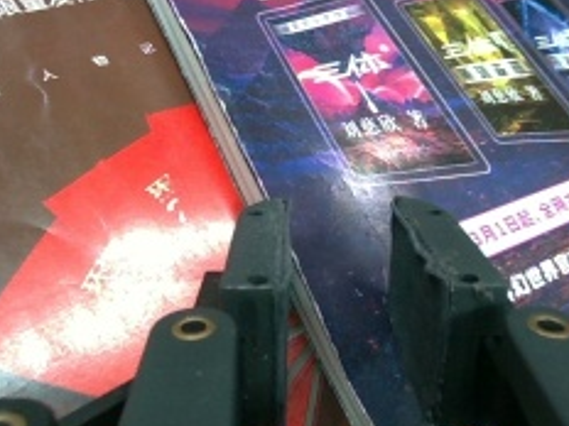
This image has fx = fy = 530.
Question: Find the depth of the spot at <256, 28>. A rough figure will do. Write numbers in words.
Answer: Thirteen centimetres

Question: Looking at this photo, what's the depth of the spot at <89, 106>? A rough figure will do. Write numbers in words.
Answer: Twelve centimetres

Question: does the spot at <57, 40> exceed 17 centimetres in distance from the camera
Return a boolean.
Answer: False

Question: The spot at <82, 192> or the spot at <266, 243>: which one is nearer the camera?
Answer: The spot at <266, 243>

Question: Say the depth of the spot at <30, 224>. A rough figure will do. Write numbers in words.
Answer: Eleven centimetres

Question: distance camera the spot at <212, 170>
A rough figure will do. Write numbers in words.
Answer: Twelve centimetres

